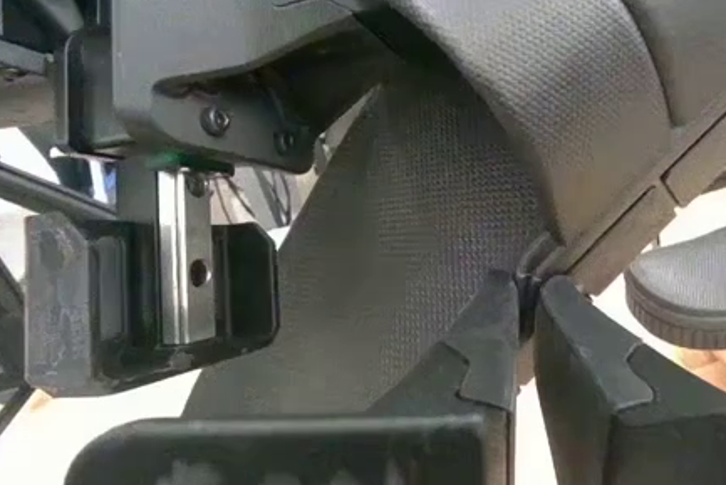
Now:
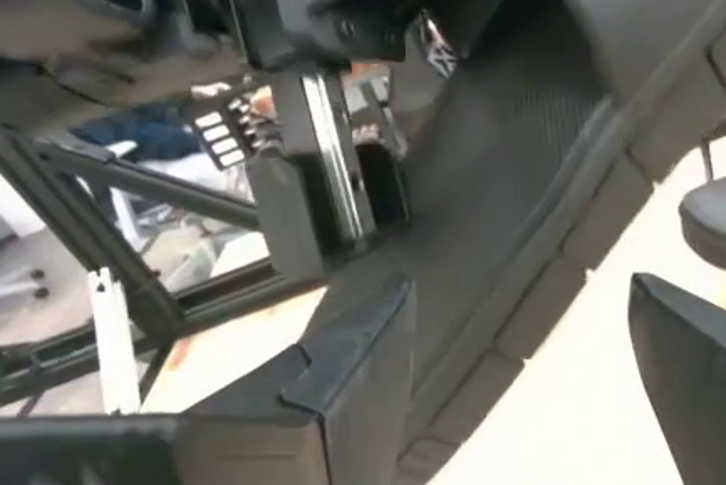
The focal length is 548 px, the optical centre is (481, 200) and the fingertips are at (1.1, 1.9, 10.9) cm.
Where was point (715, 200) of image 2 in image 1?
[660, 268]
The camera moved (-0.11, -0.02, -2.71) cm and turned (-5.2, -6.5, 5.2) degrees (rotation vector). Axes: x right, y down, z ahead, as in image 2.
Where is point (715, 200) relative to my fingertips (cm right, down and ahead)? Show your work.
Match in image 1: (660, 268)
Lens distortion: small
With the camera's turn undone = (660, 268) rotated by (5.2, 6.5, -5.2) degrees = (734, 200)
Disparity in x = 734 - 715 = 19 px
Pixels from centre = 734 - 481 = 253 px
Depth = (focal length * move right - pixels from centre * move ahead) / disparity = (548 * (-0.11) - 253 * (-2.71)) / 19 = (-60.28 - (-685.63)) / 19 = 625.35 / 19 = 32.9 cm
Right of the camera = (x - centre x) * depth / focal length = (715 - 481) * 32.9 / 548 = 14.0 cm
Down from the camera = (y - centre y) * depth / focal length = (200 - 200) * 32.9 / 548 = 0.0 cm
Offset = (right, down, depth) - fingertips = (14.0, 0.0, 32.9) - (1.1, 1.9, 10.9) = (12.9, -1.9, 22.0) cm
Is that point where the fingertips would close? no
